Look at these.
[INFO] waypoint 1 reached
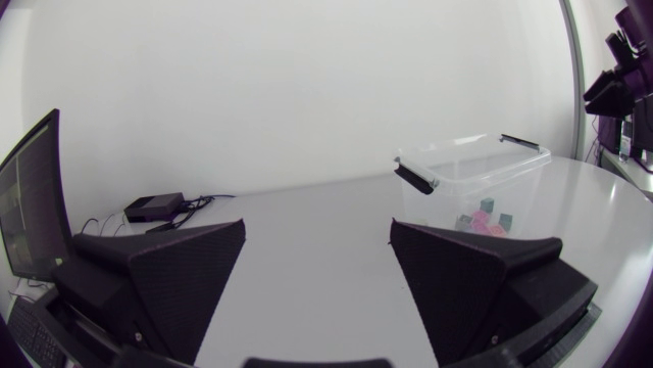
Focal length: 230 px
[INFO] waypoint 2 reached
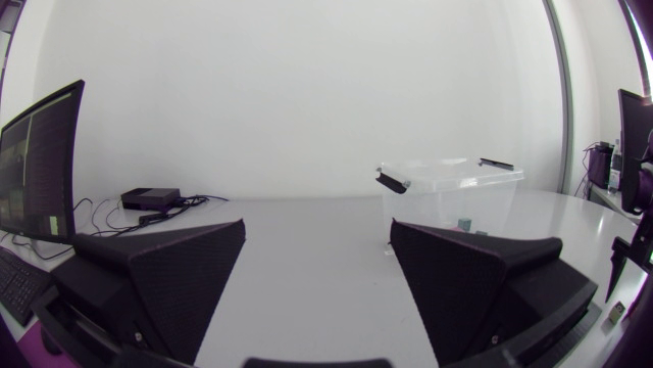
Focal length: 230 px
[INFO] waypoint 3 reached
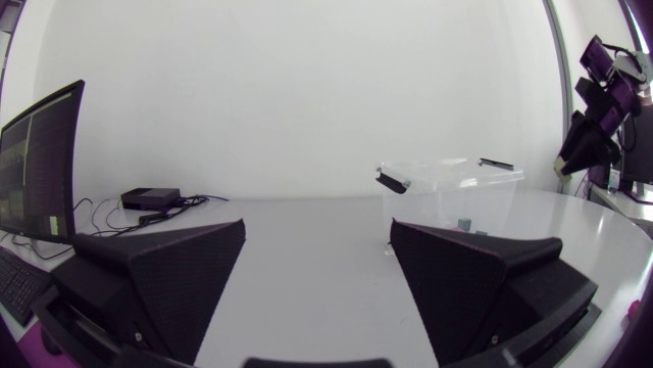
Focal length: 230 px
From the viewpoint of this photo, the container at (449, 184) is 0.283m away.
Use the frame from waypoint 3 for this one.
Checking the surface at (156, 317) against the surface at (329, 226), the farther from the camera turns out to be the surface at (329, 226).
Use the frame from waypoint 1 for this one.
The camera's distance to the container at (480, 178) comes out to 0.233m.
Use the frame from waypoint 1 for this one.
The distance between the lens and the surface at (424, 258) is 0.073m.
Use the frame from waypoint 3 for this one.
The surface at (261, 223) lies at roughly 0.606m from the camera.
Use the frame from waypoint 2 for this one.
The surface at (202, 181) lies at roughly 0.795m from the camera.
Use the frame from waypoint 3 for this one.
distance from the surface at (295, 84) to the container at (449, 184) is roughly 0.605m
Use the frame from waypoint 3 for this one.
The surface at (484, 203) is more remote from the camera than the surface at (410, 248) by 0.220m.
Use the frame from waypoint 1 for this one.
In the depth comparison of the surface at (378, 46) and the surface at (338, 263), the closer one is the surface at (338, 263).
